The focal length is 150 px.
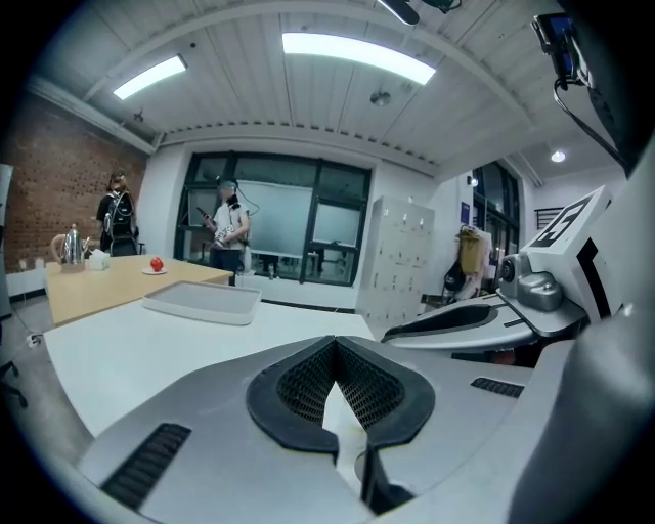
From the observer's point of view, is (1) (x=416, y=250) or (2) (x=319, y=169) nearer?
(1) (x=416, y=250)

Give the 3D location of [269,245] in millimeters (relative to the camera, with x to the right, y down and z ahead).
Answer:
(-1055, -241, 2517)

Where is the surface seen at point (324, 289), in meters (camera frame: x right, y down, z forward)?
(-0.111, 0.482, 2.464)

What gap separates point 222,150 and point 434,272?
4593 millimetres

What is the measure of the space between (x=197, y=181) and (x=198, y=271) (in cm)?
264.5

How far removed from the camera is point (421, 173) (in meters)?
2.427

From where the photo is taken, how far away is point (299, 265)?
2.608 m

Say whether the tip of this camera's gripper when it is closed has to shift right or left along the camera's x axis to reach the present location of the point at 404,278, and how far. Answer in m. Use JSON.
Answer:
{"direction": "right", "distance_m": 1.018}

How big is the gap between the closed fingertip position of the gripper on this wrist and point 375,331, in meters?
2.132

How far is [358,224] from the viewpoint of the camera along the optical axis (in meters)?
2.668

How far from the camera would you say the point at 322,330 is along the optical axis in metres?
0.444

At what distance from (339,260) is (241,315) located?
236.1cm

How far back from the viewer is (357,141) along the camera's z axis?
2123mm

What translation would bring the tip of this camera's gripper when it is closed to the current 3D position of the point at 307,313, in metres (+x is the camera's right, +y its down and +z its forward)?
(-0.097, 0.147, 0.438)

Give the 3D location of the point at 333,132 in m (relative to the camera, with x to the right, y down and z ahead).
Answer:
(0.019, -2.012, 2.054)

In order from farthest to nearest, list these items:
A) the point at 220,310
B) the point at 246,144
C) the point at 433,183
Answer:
the point at 433,183 → the point at 246,144 → the point at 220,310

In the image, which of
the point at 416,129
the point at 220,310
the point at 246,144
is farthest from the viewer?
the point at 246,144

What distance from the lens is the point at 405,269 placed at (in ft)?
6.708

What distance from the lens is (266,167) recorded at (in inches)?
95.01

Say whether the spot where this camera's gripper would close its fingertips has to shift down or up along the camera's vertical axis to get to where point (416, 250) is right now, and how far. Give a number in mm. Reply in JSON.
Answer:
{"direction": "up", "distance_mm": 182}

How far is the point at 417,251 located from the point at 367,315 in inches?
45.05

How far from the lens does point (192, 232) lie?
2.354m

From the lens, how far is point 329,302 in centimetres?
245.3

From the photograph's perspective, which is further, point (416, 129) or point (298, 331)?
point (416, 129)

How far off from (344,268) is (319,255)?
49.7 cm

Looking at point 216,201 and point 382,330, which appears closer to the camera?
point 382,330

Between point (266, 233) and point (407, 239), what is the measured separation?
2214 millimetres
